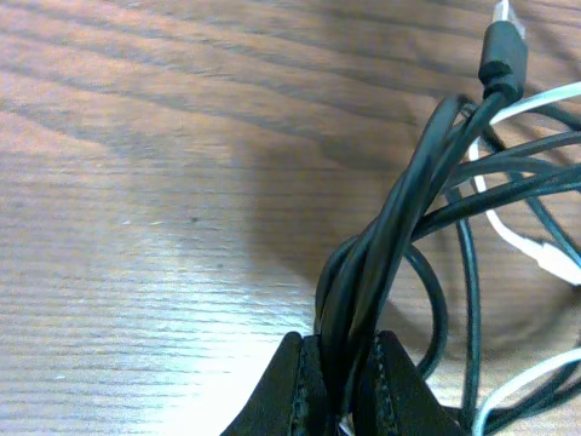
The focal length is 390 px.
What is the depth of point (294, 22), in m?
0.159
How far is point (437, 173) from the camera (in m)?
0.092
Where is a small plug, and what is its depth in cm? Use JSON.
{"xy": [504, 50], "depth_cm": 10.6}
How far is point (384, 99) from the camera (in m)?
0.163
